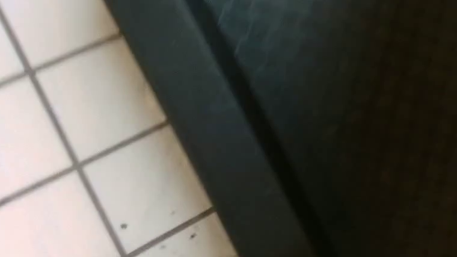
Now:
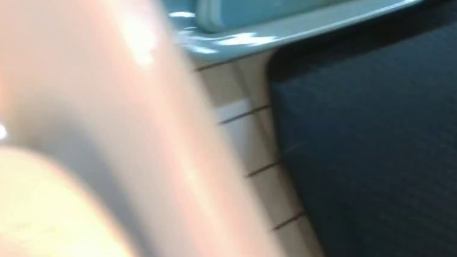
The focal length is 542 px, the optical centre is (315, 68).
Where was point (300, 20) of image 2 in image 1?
out of view
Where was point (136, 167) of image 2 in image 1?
out of view
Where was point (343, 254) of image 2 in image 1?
[225, 190]
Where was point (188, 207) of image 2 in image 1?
out of view
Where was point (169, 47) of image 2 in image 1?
out of view
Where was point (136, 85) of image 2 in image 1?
out of view
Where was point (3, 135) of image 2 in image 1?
out of view
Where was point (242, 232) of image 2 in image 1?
out of view
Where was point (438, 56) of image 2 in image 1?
out of view
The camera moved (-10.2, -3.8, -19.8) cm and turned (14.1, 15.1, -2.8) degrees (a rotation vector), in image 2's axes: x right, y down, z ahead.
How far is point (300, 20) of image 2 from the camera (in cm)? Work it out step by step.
Match in image 1: out of view, so can't triangulate
Depth ≈ 31.2 cm
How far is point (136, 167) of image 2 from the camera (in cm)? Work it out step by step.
Match in image 1: out of view, so can't triangulate
Depth ≈ 23.2 cm
